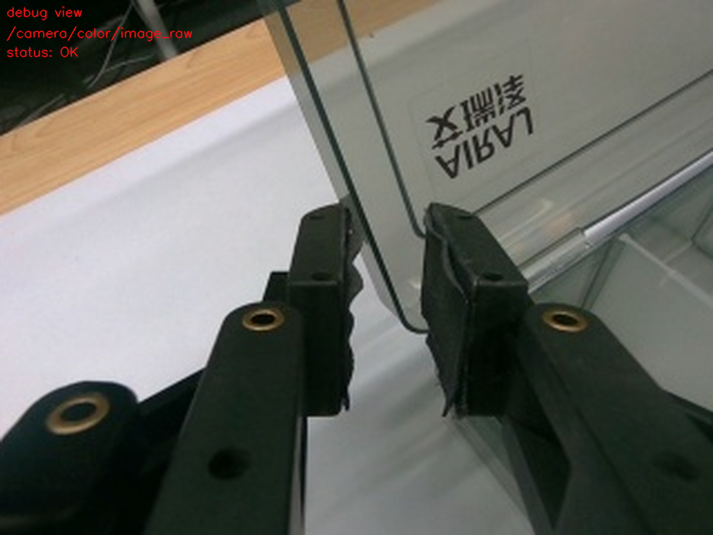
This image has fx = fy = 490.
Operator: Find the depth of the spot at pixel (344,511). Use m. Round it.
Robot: 0.12 m or so.
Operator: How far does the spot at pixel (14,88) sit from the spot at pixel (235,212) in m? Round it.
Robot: I'd say 1.53 m.
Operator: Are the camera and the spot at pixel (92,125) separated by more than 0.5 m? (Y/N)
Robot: N
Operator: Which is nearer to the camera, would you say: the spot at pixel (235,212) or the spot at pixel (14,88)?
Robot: Looks like the spot at pixel (235,212).
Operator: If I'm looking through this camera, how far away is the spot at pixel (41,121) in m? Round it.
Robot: Estimated at 0.28 m.
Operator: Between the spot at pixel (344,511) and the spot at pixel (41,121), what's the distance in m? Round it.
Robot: Roughly 0.28 m in a straight line.
